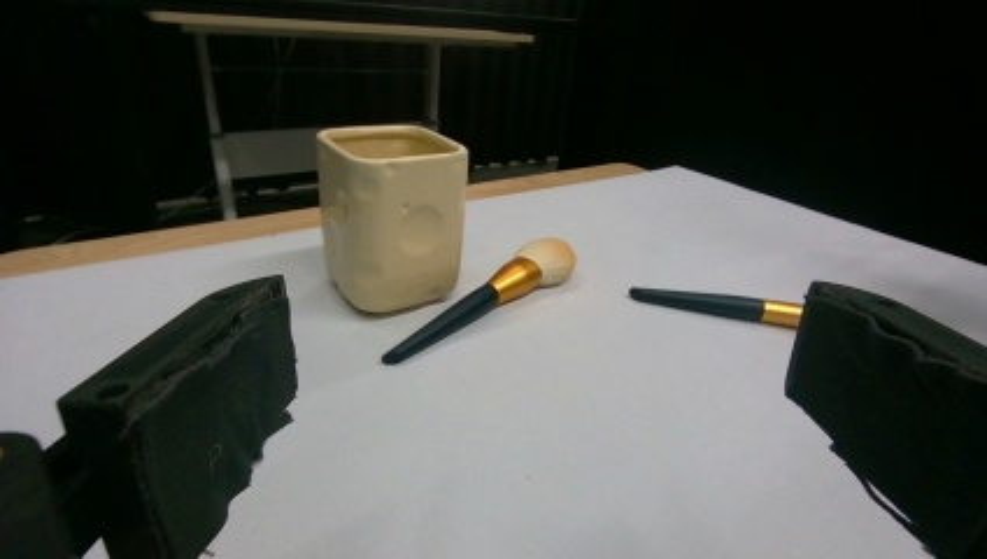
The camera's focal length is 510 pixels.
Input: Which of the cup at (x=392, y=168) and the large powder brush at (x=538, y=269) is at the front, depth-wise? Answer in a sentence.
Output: Comparing how far the cup at (x=392, y=168) and the large powder brush at (x=538, y=269) are from the camera, the nearer is the cup.
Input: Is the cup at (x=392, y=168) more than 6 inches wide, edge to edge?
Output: No
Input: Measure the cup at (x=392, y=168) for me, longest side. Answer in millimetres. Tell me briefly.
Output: Tip to tip, the cup at (x=392, y=168) measures about 135 millimetres.
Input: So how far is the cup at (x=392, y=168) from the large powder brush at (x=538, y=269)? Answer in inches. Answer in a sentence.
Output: The real-world distance between the cup at (x=392, y=168) and the large powder brush at (x=538, y=269) is approximately 5.7 inches.
